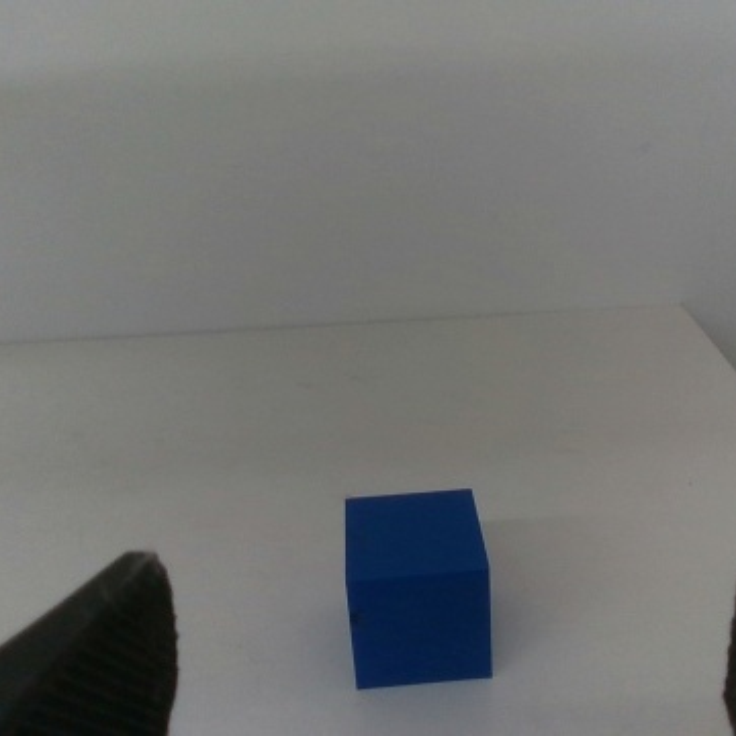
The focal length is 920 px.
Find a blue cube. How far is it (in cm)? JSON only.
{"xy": [414, 538], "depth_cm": 33.2}
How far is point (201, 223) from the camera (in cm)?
63.1
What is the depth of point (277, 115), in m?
0.60
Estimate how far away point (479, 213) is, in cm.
62.9
